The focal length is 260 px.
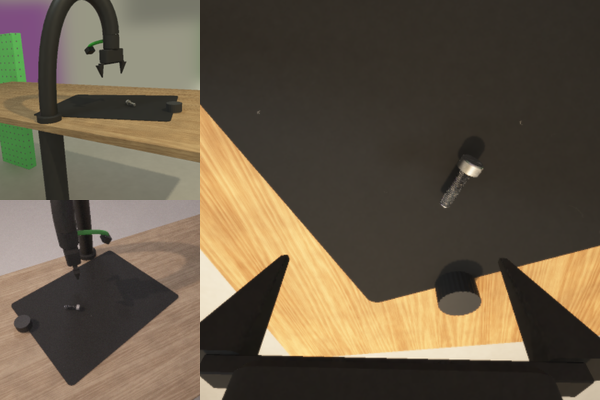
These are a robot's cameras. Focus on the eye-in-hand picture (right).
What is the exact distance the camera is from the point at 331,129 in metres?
0.23

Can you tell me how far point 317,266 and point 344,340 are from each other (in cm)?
20.9

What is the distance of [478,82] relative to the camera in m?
0.21

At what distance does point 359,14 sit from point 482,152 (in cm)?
16.1

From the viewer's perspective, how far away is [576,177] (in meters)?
0.28

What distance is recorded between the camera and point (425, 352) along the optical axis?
2.38m

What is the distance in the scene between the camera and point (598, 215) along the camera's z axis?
310 mm

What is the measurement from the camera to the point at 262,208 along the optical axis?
29.1 centimetres

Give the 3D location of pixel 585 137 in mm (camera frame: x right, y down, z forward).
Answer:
(175, -60, 247)

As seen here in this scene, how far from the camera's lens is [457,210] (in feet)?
0.98

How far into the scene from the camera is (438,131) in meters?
0.24

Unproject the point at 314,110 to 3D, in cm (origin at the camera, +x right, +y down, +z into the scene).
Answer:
(-7.7, -8.0, 22.1)

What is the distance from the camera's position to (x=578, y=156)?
10.21 inches

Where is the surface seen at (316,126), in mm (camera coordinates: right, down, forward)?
(-78, -69, 230)

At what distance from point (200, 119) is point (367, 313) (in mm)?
357
